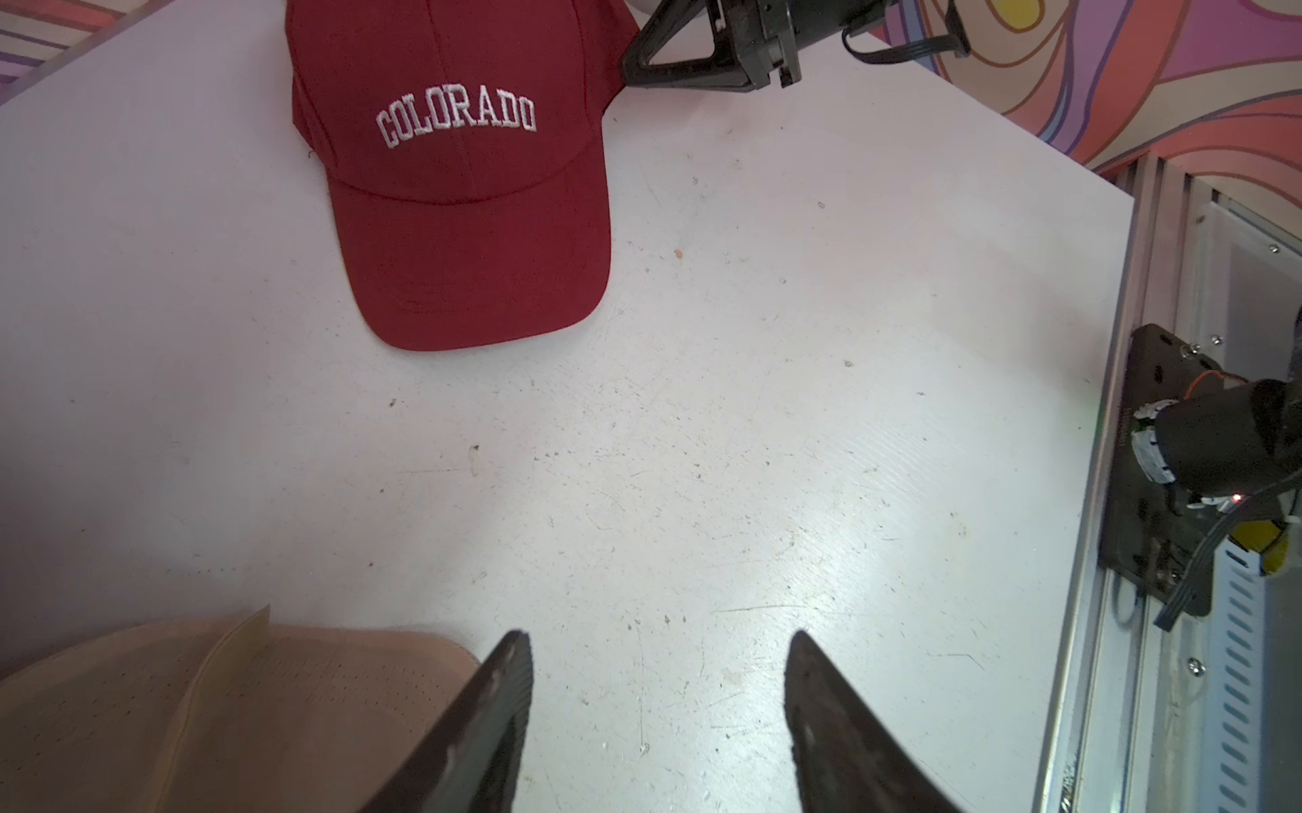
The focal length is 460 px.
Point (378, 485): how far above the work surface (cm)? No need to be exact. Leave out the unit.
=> 0
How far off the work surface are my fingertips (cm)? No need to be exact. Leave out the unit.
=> 16
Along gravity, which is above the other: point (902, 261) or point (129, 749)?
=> point (129, 749)
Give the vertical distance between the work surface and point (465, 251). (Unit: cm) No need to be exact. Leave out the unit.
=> 2
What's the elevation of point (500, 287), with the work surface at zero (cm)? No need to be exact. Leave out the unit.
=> 2
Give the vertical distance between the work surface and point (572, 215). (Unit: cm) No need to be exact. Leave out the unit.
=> 2
